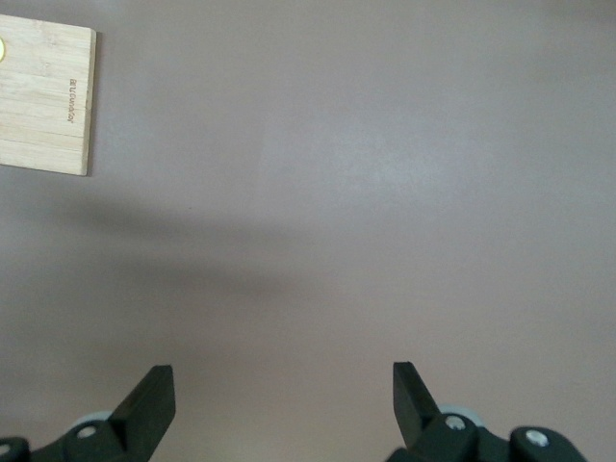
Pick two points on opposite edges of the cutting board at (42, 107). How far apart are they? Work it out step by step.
Physical size ≈ 23.5 cm
Opposite edges: (38, 169), (48, 22)
Size in pixels = √((48 - 38)² + (169 - 22)²) = 147 px
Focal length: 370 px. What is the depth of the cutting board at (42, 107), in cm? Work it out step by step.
Distance from the camera = focal length × physical size / size in pixels = 370 × 23.5 / 147 = 59.1 cm
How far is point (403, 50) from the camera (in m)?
0.602
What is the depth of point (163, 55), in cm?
61.3
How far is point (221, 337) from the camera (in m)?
0.669
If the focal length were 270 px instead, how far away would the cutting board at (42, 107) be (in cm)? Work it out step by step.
Distance from the camera = focal length × physical size / size in pixels = 270 × 23.5 / 147 = 43.2 cm
